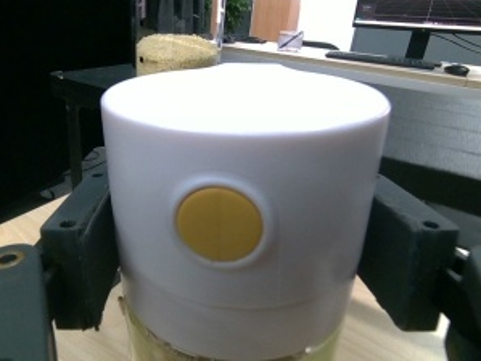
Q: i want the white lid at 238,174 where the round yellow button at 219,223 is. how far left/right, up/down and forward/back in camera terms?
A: Left by 0.3 centimetres, down by 0.8 centimetres, forward by 0.4 centimetres
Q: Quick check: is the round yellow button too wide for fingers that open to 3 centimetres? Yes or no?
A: No
